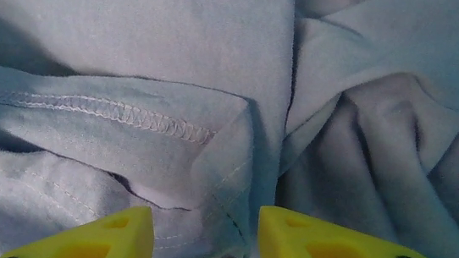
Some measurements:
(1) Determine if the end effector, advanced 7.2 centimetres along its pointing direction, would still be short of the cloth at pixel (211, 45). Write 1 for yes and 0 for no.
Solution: 0
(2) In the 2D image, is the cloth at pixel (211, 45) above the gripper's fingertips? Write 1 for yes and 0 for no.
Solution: 1.
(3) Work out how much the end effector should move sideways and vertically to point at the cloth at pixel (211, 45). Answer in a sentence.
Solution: For a straight-on approach to the cloth at pixel (211, 45), shift the end effector 0.3 centimetres right and 3.5 centimetres up.
